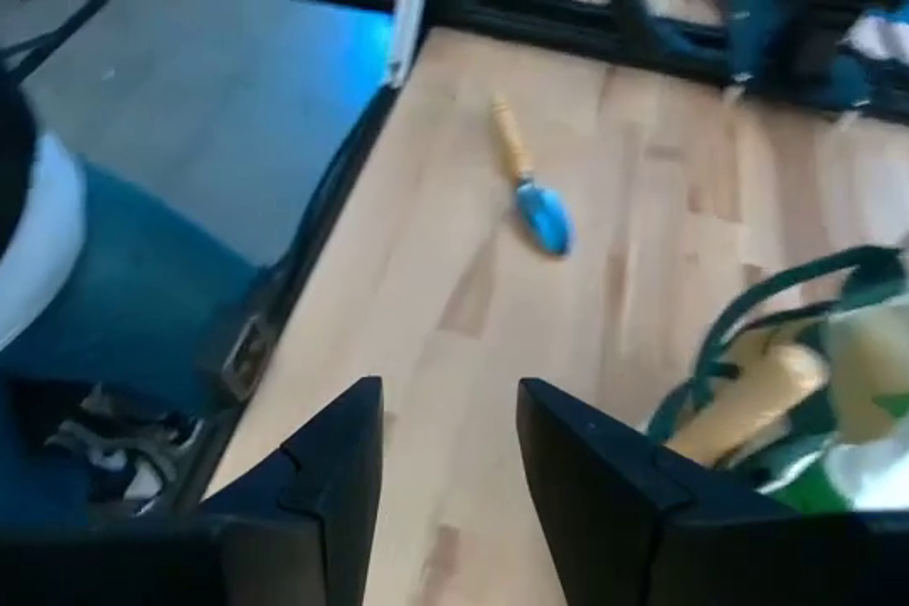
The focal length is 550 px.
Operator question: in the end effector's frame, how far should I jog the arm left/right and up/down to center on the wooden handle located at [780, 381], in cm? 12.1 right / 3.6 down
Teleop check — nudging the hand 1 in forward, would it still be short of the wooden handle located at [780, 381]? yes
